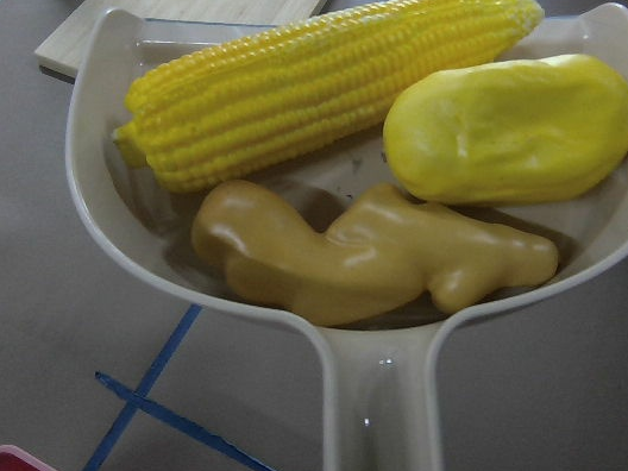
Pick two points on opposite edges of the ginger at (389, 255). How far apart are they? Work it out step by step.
True span ≈ 12.2 cm
Endpoints: (196, 250), (557, 261)
Span in the image = sqrt((557 - 196)^2 + (261 - 250)^2) = 361 px
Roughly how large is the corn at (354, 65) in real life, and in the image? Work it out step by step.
True span ≈ 17.7 cm
Endpoints: (120, 149), (534, 1)
Span in the image = sqrt((534 - 120)^2 + (149 - 1)^2) = 440 px
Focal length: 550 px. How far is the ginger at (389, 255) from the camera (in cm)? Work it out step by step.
Depth = focal length * true span / span in the image = 550 * 12.2 / 361 = 18.6 cm
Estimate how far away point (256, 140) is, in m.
0.205
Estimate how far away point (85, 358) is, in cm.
43.6
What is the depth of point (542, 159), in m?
0.184
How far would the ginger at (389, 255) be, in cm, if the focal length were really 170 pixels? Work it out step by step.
Depth = focal length * true span / span in the image = 170 * 12.2 / 361 = 5.7 cm
